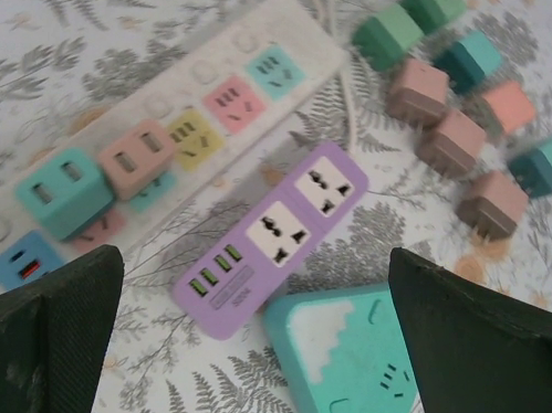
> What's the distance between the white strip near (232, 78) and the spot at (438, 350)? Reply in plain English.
Straight-line distance, the white strip near (232, 78) to the spot at (438, 350): 9.6 inches.
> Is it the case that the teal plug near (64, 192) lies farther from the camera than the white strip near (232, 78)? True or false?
false
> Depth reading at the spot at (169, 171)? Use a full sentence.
Judging by eye, the spot at (169, 171) is 11.0 inches from the camera.
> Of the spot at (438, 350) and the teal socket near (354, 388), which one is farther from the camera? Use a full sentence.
Of the teal socket near (354, 388) and the spot at (438, 350), the more remote from the camera is the teal socket near (354, 388).
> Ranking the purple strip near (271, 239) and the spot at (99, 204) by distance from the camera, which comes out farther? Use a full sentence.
In this photo, of the purple strip near (271, 239) and the spot at (99, 204), the more distant one is the purple strip near (271, 239).
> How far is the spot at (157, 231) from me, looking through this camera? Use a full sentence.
The z-distance from the camera to the spot at (157, 231) is 11.7 inches.
